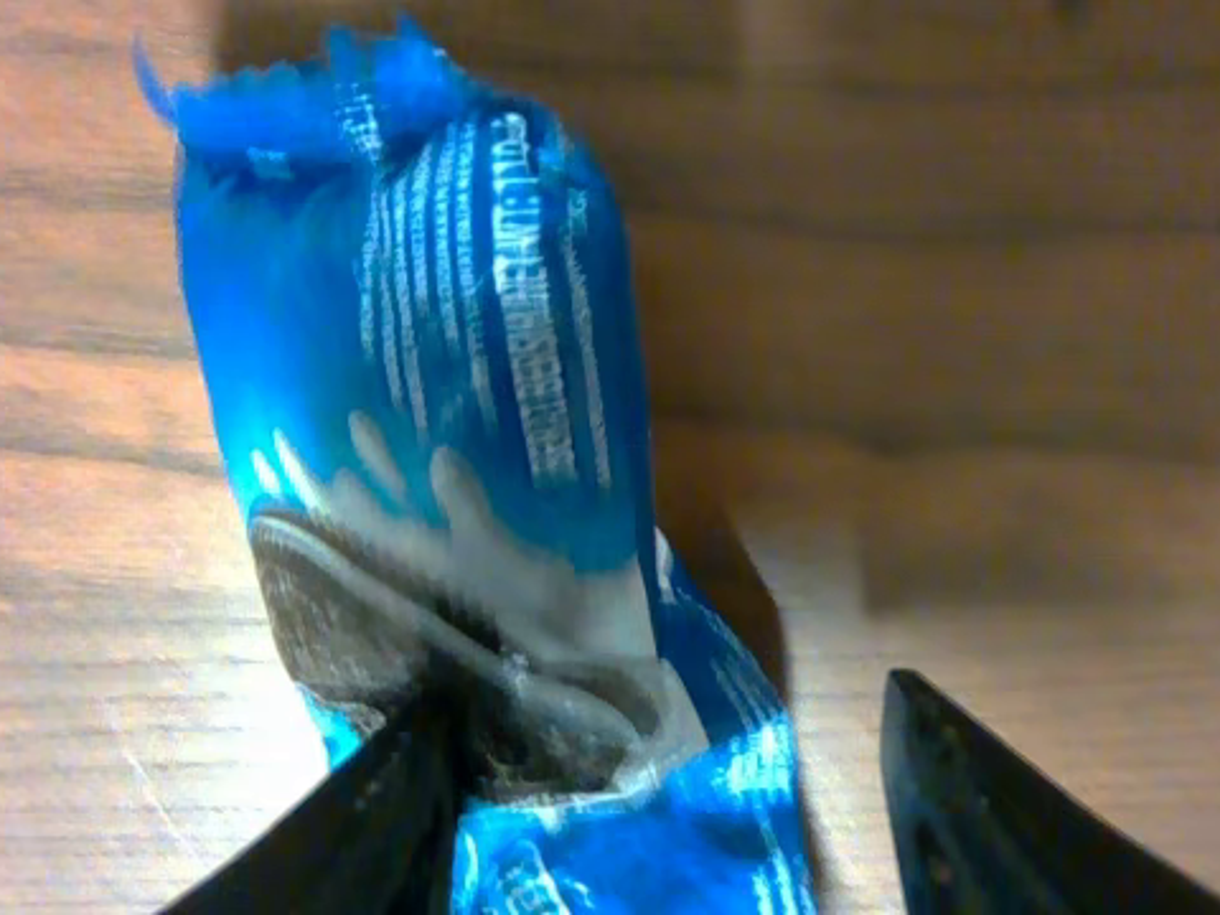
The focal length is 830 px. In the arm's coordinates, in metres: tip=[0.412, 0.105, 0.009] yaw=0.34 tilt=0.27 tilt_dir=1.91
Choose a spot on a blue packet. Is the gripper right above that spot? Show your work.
Blue packet: at (405, 245)
Where the gripper would land: (646, 756)
Gap right in the picture: about -0.021 m
Gap up in the picture: about 0.056 m
Picture right, in the arm's axes = (cos(yaw), sin(yaw)) = (cos(0.34), sin(0.34)) = (0.943, 0.333)
Picture up, in the arm's axes = (-sin(yaw), cos(yaw)) = (-0.333, 0.943)
Move = gap right * picture right + gap up * picture up = -0.021 * (0.943, 0.333) + 0.056 * (-0.333, 0.943) = (-0.038, 0.046) m
Goal = tip + move = (0.412, 0.105) + (-0.038, 0.046) = (0.374, 0.151) m
Length of the move = sqrt((-0.038)^2 + 0.046^2) = 0.060 m
Lined up (within 0.02 m)? 0.060 >= 0.02, so no
